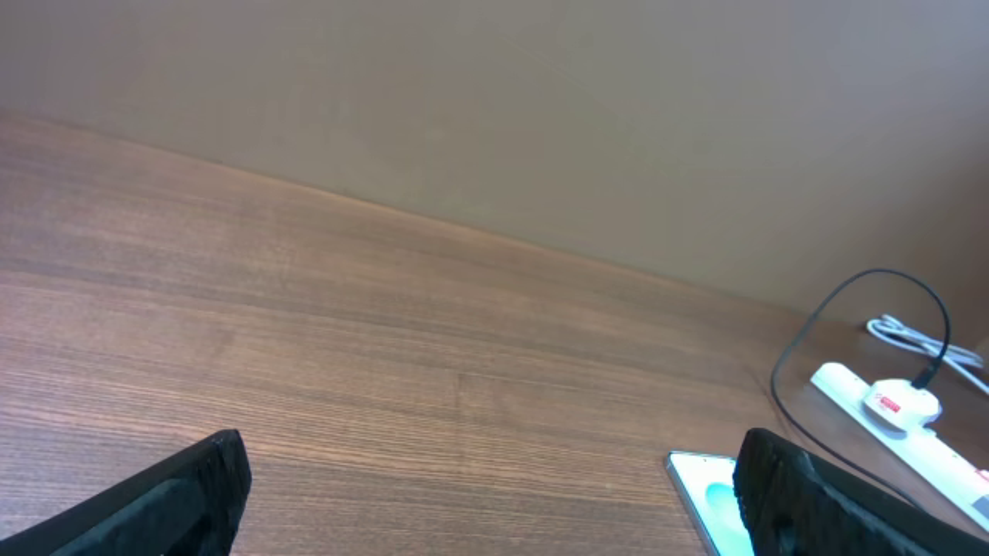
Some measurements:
**Please say distance from gripper finger tip until the phone at x=702, y=471. [centimetres] Return JSON.**
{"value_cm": 33.7}

